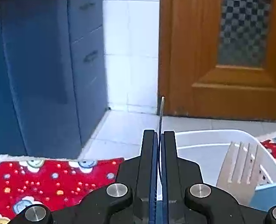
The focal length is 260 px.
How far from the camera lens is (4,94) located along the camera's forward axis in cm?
63.3

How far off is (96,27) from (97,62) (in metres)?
0.182

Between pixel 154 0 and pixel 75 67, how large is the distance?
0.518 metres

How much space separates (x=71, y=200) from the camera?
30.2cm

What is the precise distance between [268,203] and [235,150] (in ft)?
0.167

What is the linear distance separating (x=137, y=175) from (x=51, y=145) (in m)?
0.902

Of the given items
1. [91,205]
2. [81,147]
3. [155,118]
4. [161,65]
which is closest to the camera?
[91,205]

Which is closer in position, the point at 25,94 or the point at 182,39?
the point at 25,94

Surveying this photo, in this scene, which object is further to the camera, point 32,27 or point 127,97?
point 127,97

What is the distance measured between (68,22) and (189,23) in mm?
593

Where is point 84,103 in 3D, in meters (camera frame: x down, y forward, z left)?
(-0.038, 1.206, 0.248)

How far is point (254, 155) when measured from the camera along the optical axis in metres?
0.138

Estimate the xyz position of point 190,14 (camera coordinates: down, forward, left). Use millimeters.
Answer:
(-465, 1180, -250)

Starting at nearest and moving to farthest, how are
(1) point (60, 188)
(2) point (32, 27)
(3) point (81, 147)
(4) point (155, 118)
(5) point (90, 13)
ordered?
(1) point (60, 188) → (2) point (32, 27) → (5) point (90, 13) → (3) point (81, 147) → (4) point (155, 118)

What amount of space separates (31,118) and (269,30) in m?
1.131

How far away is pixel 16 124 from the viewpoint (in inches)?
27.62

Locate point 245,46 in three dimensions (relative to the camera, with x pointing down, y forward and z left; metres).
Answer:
(-0.322, 1.217, -0.544)

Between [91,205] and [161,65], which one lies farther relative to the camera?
[161,65]

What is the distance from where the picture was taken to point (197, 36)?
122.9 cm

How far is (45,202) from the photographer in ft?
0.976

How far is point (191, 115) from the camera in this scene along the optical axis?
4.800 ft

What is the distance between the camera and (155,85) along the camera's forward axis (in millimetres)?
1448

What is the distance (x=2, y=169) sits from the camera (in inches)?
13.39
